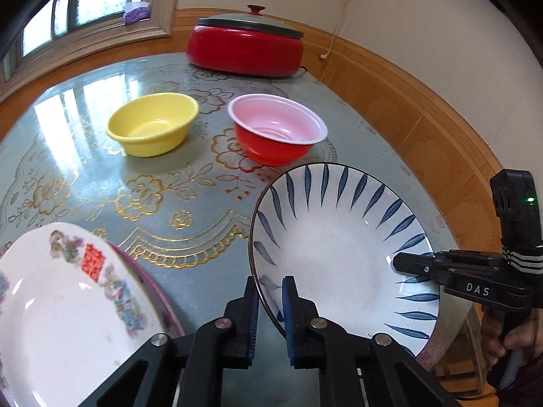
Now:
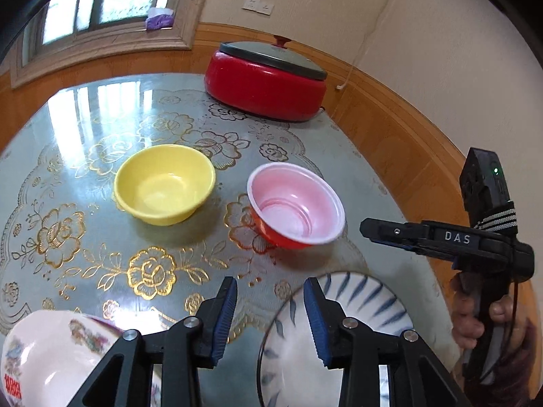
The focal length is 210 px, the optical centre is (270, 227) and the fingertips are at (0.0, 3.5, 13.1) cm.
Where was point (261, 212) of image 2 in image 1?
[245, 124]
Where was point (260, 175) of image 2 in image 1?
[240, 103]
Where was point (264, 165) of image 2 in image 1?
[243, 96]
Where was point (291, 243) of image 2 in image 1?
[275, 146]
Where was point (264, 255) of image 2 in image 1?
[251, 173]
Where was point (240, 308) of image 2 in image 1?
[228, 221]
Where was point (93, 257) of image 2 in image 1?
[84, 195]
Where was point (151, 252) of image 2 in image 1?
[139, 180]
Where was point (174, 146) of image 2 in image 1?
[160, 94]
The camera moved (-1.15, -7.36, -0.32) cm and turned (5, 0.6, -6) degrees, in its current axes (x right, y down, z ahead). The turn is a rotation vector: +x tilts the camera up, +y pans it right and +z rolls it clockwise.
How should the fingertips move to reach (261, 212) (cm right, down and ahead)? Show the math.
Same point in image 1: (245, 124)
Lens distortion: too large to triangulate
Estimated depth ≈ 25.6 cm
Right of the camera = (x - centre x) * depth / focal length = (261 - 270) * 25.6 / 210 = -1.1 cm
Down from the camera = (y - centre y) * depth / focal length = (212 - 227) * 25.6 / 210 = -1.8 cm
Offset = (right, down, depth) - fingertips = (-1.1, -1.8, 25.6) - (0.0, 3.5, 13.1) = (-1.1, -5.3, 12.5) cm
Would the fingertips close on that exact spot? no
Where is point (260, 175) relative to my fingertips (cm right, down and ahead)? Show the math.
Same point in image 1: (240, 103)
Lens distortion: too large to triangulate
Estimated depth ≈ 23.7 cm
Right of the camera = (x - centre x) * depth / focal length = (260 - 270) * 23.7 / 210 = -1.1 cm
Down from the camera = (y - centre y) * depth / focal length = (175 - 227) * 23.7 / 210 = -5.9 cm
Offset = (right, down, depth) - fingertips = (-1.1, -5.9, 23.7) - (0.0, 3.5, 13.1) = (-1.1, -9.4, 10.6) cm
Would the fingertips close on that exact spot? no
